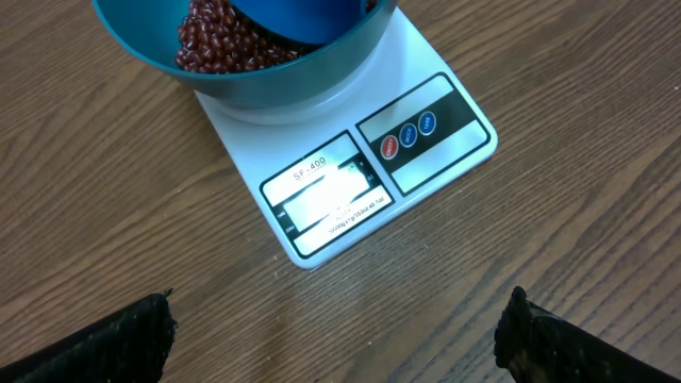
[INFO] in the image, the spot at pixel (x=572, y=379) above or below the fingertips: below
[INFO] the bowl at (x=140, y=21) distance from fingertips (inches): 7.6
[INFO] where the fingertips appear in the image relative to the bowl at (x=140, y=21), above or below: below
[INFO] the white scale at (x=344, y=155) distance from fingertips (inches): 5.3
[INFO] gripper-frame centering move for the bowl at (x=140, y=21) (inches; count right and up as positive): -4.4, 2.9
